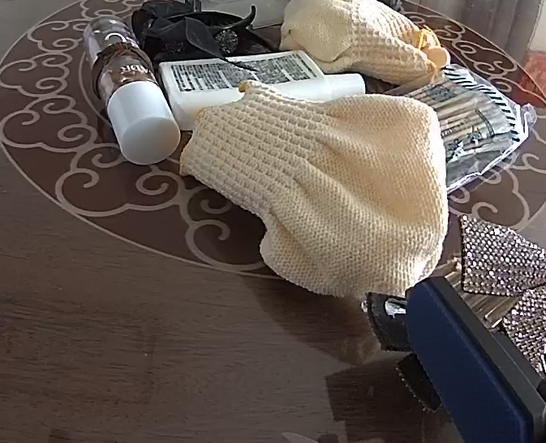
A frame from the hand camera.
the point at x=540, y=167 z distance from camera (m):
0.250
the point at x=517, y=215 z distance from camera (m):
0.222
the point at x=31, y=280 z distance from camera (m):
0.167
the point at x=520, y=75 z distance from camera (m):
0.326
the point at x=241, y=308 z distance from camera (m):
0.173
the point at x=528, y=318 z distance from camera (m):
0.119
